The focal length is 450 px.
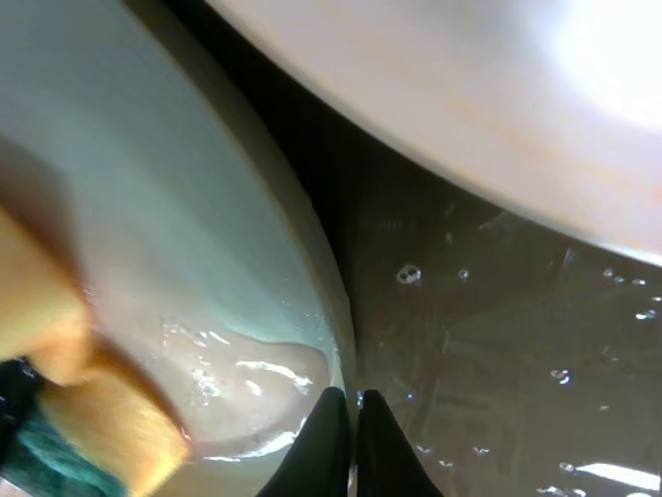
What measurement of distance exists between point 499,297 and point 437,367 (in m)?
0.023

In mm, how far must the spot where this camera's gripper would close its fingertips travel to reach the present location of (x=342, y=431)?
18

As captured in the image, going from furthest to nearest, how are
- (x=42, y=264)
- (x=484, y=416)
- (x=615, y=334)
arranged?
(x=42, y=264) > (x=484, y=416) > (x=615, y=334)

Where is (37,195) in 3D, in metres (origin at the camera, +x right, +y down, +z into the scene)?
(-0.071, -0.013, 0.111)

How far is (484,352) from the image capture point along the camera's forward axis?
0.291ft

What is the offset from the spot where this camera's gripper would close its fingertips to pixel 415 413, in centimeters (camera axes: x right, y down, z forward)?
(1.5, 0.4, 0.8)

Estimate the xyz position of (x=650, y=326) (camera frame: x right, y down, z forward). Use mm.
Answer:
(54, 13, 73)

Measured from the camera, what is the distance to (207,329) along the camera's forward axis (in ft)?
0.382

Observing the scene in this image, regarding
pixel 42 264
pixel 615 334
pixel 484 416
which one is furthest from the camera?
pixel 42 264

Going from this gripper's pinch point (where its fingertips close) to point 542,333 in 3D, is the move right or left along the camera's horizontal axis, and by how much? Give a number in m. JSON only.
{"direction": "right", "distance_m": 0.035}

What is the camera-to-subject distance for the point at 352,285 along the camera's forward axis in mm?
94

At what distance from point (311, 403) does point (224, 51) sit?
83mm

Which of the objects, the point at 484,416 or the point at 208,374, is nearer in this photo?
the point at 484,416

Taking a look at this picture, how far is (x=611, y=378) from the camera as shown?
3.20 inches

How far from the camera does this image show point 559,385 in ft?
0.283

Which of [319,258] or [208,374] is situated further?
[208,374]

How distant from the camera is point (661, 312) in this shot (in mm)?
71

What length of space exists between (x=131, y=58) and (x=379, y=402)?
77mm

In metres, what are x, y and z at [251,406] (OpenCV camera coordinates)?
(-0.022, 0.043, 0.124)

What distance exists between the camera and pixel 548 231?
0.070 m

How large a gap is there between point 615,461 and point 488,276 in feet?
0.173

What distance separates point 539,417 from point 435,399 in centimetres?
2.2

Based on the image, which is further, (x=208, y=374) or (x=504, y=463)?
(x=208, y=374)

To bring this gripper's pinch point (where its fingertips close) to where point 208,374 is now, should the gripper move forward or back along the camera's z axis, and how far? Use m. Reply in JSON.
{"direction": "forward", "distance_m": 0.030}

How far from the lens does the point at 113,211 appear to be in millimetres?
106

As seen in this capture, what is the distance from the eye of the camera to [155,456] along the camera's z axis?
144mm

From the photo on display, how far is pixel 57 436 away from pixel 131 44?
0.122 meters
